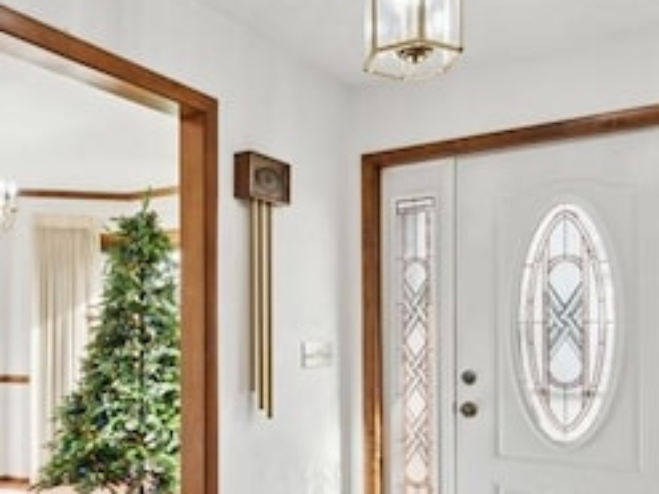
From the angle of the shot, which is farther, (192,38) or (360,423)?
(360,423)

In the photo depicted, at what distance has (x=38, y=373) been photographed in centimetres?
597

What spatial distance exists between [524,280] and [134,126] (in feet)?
7.95

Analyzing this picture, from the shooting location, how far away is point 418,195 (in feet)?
11.7

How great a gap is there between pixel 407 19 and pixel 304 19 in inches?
54.4

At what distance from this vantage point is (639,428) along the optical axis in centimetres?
304

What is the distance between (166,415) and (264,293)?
2536 mm

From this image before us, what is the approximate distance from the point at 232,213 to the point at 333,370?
997 mm

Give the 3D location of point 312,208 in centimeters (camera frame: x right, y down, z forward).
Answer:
(-9, -15, 339)

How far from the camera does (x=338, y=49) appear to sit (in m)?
3.23

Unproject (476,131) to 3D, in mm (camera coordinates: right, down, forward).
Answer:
(600, -470, 3407)

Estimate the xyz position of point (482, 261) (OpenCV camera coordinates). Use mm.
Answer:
(628, 75, 3379)

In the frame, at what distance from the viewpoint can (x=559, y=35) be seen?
314 centimetres

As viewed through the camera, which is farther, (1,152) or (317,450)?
(1,152)

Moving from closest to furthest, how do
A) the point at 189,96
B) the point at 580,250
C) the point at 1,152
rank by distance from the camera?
the point at 189,96 < the point at 580,250 < the point at 1,152

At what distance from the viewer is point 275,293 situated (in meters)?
3.08

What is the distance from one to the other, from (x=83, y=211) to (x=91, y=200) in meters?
0.11

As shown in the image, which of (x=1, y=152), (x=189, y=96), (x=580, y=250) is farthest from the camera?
(x=1, y=152)

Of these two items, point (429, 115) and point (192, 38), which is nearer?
point (192, 38)

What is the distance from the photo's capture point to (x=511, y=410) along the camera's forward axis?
3268 millimetres

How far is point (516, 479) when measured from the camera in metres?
3.24

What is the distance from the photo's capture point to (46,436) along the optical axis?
5928mm

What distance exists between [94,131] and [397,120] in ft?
6.40
